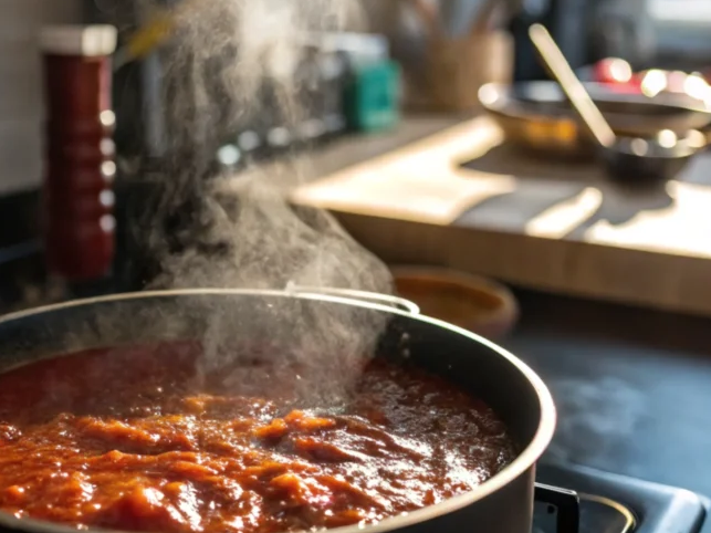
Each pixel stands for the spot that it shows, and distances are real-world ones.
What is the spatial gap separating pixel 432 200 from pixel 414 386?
886 millimetres

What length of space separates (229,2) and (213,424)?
983 mm

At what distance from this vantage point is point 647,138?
6.95 feet

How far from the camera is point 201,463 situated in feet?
2.17

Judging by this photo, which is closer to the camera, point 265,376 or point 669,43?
point 265,376

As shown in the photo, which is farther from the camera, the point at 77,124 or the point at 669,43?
the point at 669,43

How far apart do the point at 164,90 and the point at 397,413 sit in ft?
3.04

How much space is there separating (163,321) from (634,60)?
10.8 feet

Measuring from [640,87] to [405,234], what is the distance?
1215 mm

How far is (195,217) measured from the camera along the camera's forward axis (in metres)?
1.29

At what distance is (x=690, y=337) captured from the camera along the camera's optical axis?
54.6 inches

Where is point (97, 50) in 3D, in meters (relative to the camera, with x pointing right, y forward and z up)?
(-0.31, 1.25, 0.26)

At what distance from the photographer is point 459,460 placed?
0.71 metres

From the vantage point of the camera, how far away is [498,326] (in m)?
1.20

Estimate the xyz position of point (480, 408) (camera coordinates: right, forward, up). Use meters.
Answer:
(0.09, 0.79, -0.10)

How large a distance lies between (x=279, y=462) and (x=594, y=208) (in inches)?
44.2

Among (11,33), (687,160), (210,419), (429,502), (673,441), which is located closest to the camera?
(429,502)

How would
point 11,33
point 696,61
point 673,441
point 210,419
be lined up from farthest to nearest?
point 696,61, point 11,33, point 673,441, point 210,419

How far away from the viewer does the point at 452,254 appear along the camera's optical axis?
62.7 inches

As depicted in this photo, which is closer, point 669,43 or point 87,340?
point 87,340

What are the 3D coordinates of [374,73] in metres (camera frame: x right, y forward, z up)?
(0.04, 2.28, 0.42)

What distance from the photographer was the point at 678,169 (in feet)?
6.17

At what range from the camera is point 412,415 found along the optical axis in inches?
31.2
